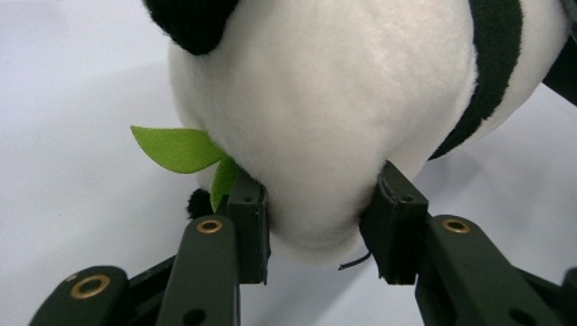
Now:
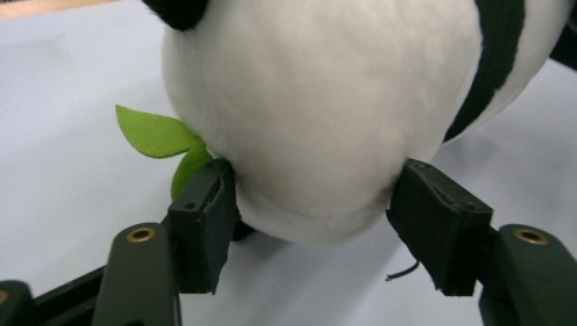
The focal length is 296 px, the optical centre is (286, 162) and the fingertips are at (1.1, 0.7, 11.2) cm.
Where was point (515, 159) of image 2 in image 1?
[497, 182]
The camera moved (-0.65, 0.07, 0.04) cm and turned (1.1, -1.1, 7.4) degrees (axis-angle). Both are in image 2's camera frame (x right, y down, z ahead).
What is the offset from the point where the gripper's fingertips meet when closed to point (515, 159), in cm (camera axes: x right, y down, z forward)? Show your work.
Same point in image 1: (497, 182)
Lens distortion: small
Without the rotation = (497, 182) rotated by (-1.1, 1.1, -7.4) degrees = (507, 160)
Parallax in x = 507 - 515 = -8 px, too small to triangulate
Depth by eye ≈ 24.3 cm
Right of the camera ≈ 19.0 cm
Down from the camera ≈ -0.2 cm
Offset = (right, down, depth) - fingertips = (19.0, -0.2, 24.3) - (1.1, 0.7, 11.2) = (17.9, -0.9, 13.1) cm
Between the fingers? no
